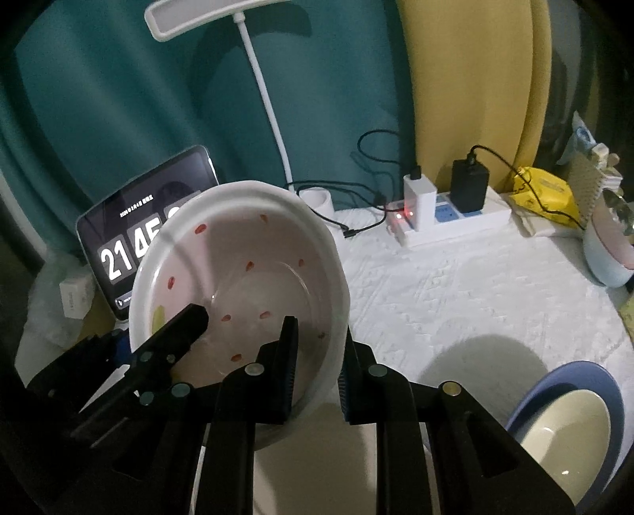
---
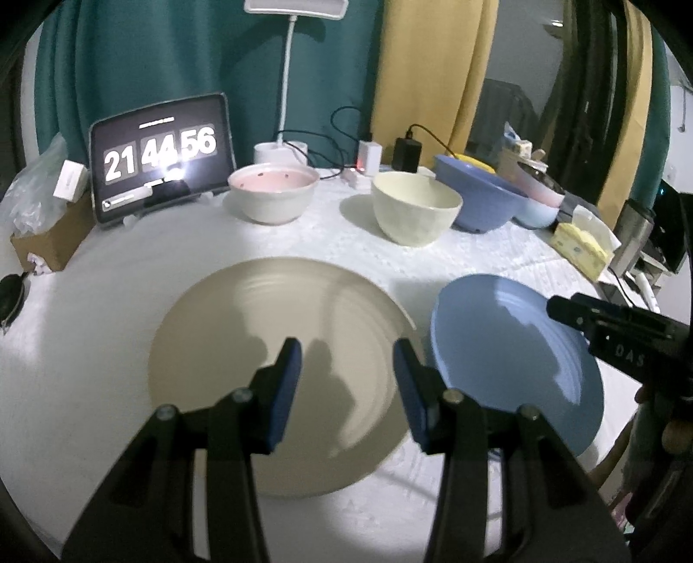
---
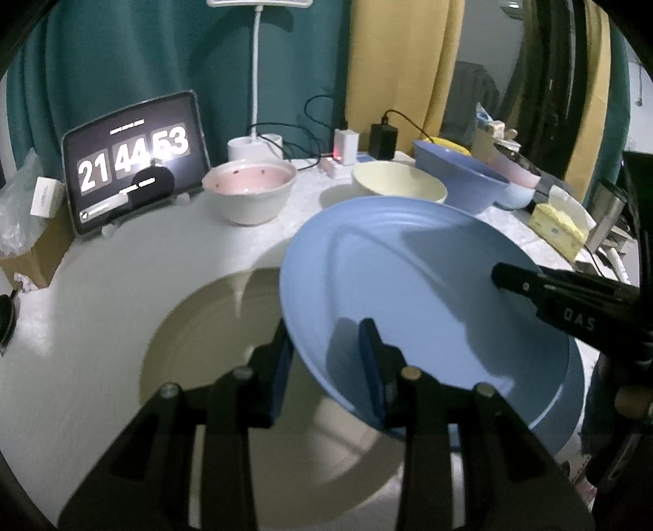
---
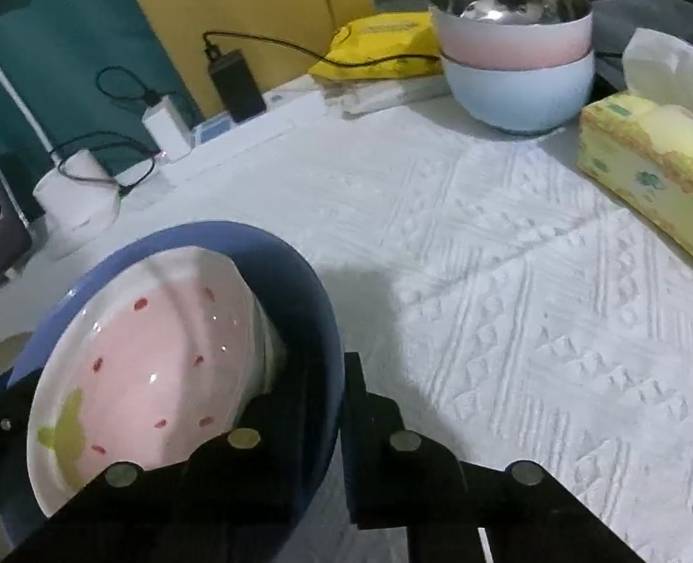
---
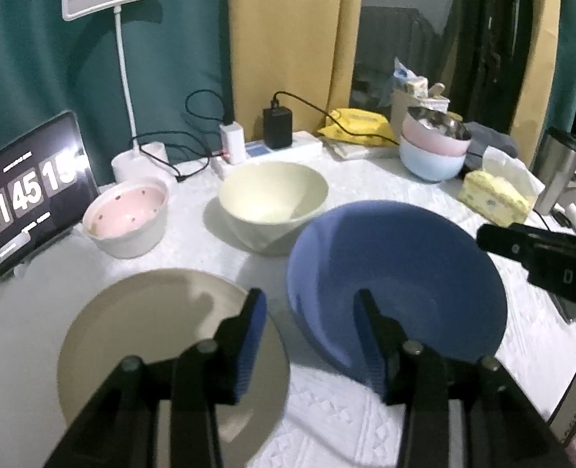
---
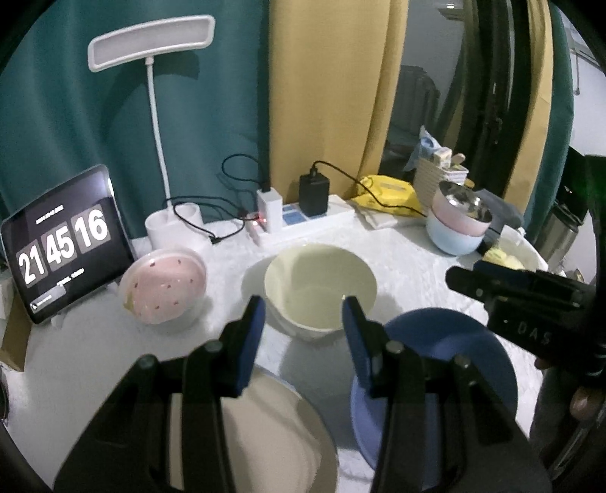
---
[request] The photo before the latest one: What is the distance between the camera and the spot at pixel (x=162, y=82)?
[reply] 33.2 centimetres.
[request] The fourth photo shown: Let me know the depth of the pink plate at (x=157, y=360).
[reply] 16.1 centimetres.
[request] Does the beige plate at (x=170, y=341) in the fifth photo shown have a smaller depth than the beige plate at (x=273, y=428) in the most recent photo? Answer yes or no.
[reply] No.
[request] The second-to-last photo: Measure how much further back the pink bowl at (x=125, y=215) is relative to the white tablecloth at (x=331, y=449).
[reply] 17.3 centimetres.
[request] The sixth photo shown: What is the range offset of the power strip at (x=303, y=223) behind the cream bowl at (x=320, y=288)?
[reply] 8.5 centimetres.
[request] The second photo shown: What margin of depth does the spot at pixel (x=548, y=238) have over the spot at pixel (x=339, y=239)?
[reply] 8.0 centimetres.
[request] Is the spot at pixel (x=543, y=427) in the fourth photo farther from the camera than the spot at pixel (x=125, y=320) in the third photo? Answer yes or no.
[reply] No.
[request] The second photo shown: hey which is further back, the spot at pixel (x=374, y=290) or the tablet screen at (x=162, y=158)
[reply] The tablet screen at (x=162, y=158).
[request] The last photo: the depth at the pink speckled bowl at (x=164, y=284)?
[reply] 27.8 centimetres.
